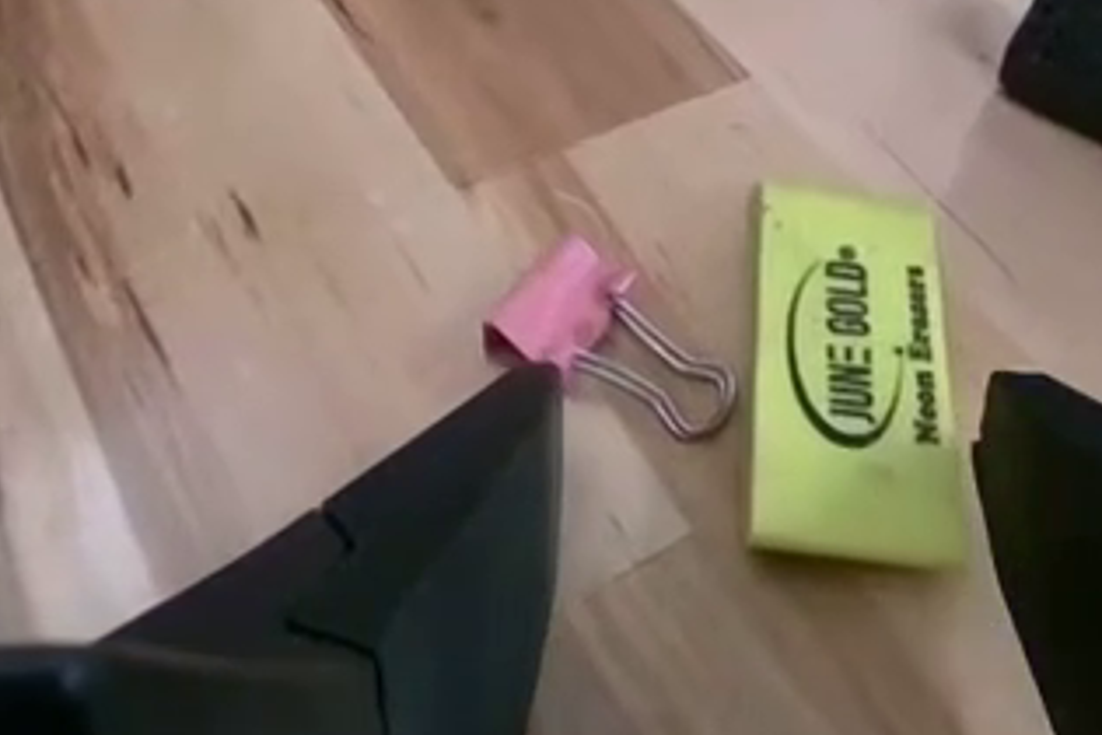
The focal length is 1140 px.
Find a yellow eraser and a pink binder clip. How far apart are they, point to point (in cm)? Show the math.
Yellow eraser: at (858, 460), depth ≈ 10.8 cm
Pink binder clip: at (551, 323), depth ≈ 12.0 cm
Offset across the image ≈ 3.3 cm
Depth offset = 12.0 - 10.8 = 1.2 cm
Total distance = √(offset across the image² + depth offset²) = √(3.3² + 1.2²) = 3.5 cm
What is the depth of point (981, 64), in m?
0.162
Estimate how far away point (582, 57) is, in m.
0.152
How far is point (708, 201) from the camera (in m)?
0.138
